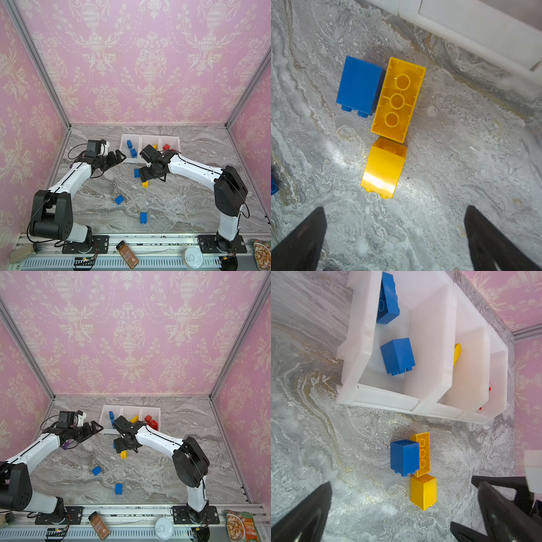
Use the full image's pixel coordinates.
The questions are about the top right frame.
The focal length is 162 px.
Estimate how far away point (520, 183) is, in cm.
16.0
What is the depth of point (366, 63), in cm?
13.2
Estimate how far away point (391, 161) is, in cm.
14.2
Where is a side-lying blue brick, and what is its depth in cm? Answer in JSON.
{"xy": [358, 85], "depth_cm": 13.6}
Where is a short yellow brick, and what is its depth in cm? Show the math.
Pixel: (383, 168)
Edges: (367, 161), (400, 173)
Span in the image = sqrt((400 - 367)**2 + (173 - 161)**2) = 35 px
Physical span ~ 3.2 cm
Distance from the camera = focal length * physical span / span in the image = 162 * 3.2 / 35 = 14.8 cm
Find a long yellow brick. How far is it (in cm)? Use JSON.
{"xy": [397, 100], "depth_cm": 14.5}
